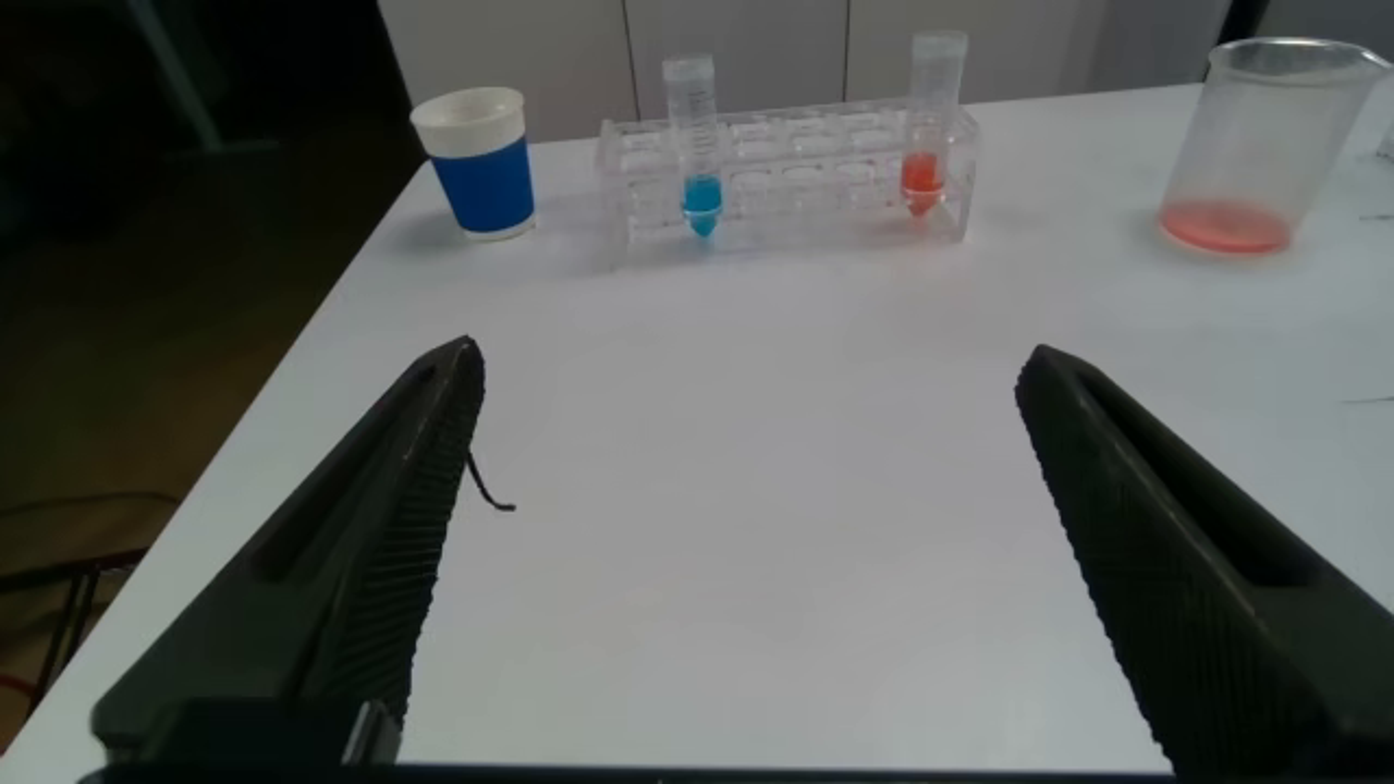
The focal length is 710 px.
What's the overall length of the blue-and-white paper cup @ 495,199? It comes to about 10.7 cm.
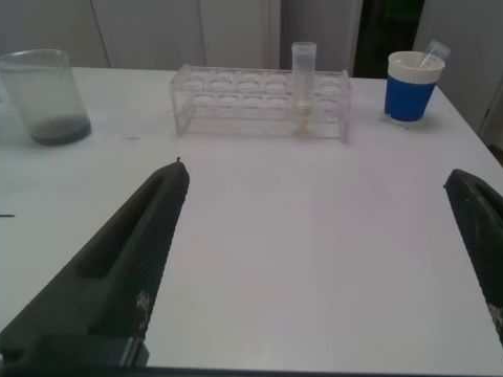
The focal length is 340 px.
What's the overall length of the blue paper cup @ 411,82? It comes to about 10.2 cm.
